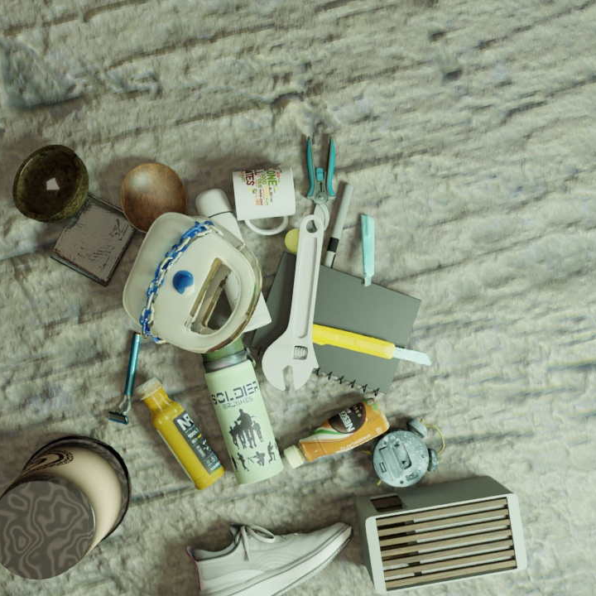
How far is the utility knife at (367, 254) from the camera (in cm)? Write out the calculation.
Edge pixels: (367, 214), (370, 285)
Real size across the line of sight ≈ 11.2 cm
Apparent size = √((370 − 367)² + (285 − 214)²) = 71 px
Focal length ≈ 760 px
Distance from the camera = focal length × real size ÷ apparent size = 760 × 11.2 ÷ 71 = 119.9 cm
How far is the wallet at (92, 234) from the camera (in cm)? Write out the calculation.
Edge pixels: (113, 205), (76, 272)
Real size across the line of sight ≈ 11.8 cm
Apparent size = √((113 − 76)² + (272 − 205)²) = 77 px
Distance from the camera = focal length × real size ÷ apparent size = 760 × 11.8 ÷ 77 = 116.5 cm
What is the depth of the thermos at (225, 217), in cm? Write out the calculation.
Edge pixels: (208, 190), (260, 327)
Real size across the line of sight ≈ 22.6 cm
Apparent size = √((260 − 208)² + (327 − 190)²) = 147 px
Distance from the camera = focal length × real size ÷ apparent size = 760 × 22.6 ÷ 147 = 116.8 cm
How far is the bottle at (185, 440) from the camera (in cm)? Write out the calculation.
Edge pixels: (144, 382), (214, 482)
Real size across the line of sight ≈ 19.0 cm
Apparent size = √((214 − 144)² + (482 − 382)²) = 122 px
Distance from the camera = focal length × real size ÷ apparent size = 760 × 19.0 ÷ 122 = 118.4 cm
